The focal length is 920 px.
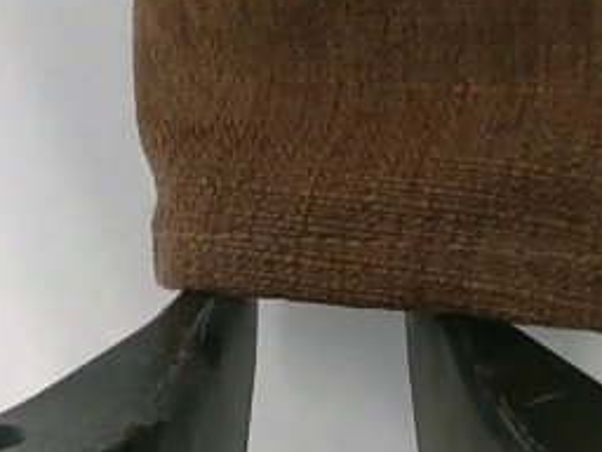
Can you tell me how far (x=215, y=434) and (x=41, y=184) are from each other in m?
0.103

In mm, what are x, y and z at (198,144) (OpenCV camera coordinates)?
(-13, -11, 115)

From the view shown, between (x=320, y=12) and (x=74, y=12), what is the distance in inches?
3.19

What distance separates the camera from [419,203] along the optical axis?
108 millimetres

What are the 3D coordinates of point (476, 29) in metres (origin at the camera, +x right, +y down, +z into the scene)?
(0.021, -0.024, 0.107)

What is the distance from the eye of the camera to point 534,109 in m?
0.106

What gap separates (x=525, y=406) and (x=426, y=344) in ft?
0.113

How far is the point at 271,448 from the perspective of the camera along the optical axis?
0.623 feet

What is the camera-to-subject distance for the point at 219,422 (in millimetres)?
104

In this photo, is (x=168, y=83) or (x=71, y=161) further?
(x=71, y=161)

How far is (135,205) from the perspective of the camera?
18.3cm

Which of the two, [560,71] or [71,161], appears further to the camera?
[71,161]

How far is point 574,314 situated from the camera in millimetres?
106

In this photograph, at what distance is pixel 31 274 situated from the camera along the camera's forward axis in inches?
7.81

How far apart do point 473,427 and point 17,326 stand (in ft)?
0.484

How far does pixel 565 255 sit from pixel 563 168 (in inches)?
0.40

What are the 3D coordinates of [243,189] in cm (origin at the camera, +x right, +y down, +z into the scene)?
(-0.7, -0.5, 11.3)

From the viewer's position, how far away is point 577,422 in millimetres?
79

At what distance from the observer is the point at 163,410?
8.3cm

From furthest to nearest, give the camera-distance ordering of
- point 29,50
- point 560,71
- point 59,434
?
point 29,50, point 560,71, point 59,434

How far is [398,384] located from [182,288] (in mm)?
68

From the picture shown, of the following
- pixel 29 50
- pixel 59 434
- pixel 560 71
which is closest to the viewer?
pixel 59 434

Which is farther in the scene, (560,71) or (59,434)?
(560,71)
